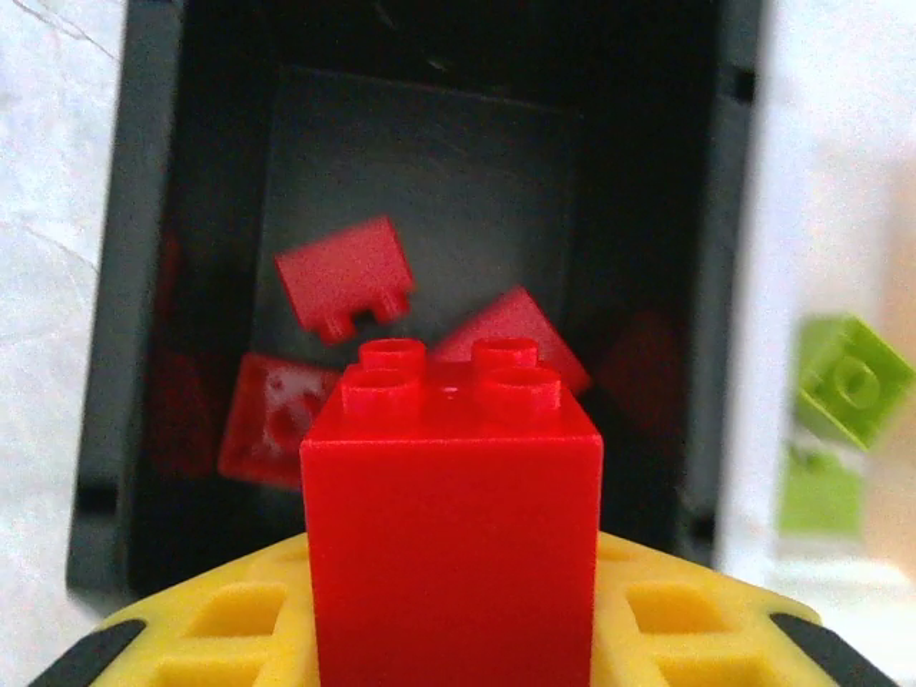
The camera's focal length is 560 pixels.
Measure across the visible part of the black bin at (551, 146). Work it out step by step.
Physical size ~ 11.6 cm
Edges: (98, 304), (727, 304)
Size in the image = 727 - 98 = 629 px
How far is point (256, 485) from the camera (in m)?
0.168
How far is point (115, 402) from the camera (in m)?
0.095
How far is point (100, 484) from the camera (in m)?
0.095
